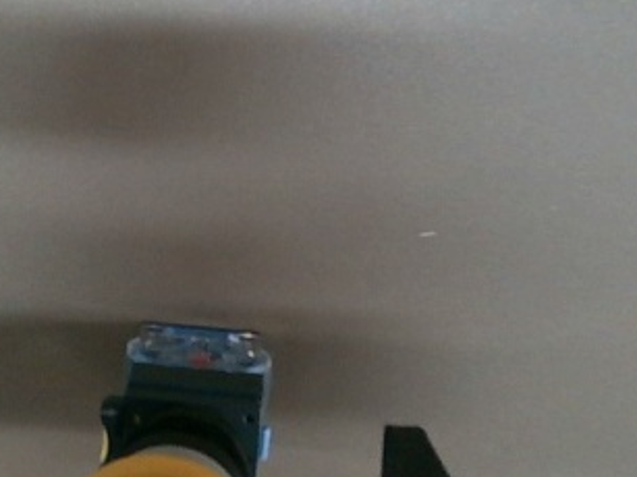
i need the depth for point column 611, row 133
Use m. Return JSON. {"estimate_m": 0.220}
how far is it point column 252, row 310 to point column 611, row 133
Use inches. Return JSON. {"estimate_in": 4.1}
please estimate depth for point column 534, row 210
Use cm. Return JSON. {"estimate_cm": 22.3}
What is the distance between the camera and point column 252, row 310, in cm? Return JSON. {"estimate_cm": 22.2}
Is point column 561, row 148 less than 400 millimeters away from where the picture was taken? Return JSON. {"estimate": true}
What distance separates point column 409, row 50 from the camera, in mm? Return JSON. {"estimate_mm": 207}
